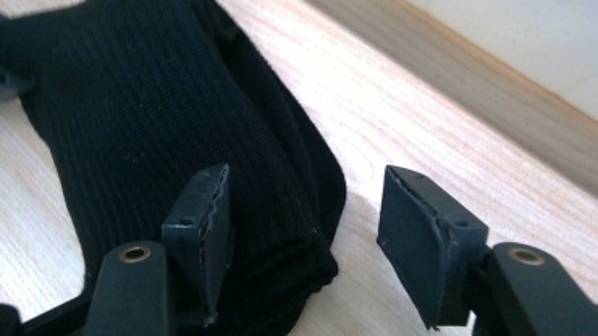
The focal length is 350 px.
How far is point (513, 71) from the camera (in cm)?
13.3
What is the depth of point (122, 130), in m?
0.102
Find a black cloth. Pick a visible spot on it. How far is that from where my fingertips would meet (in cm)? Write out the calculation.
Where the fingertips would meet: pixel (303, 196), depth ≈ 11.2 cm
Black cloth: pixel (160, 100), depth ≈ 10.0 cm
Ahead = object depth − fingertip depth = 10.0 − 11.2 = -1.2 cm
Right of the fingertips ≈ -4.2 cm
Down from the fingertips ≈ -2.8 cm
Distance = √(ahead² + right² + down²) = √((-1.2)² + (-4.2)² + (-2.8)²) = 5.2 cm
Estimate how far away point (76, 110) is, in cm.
10.7
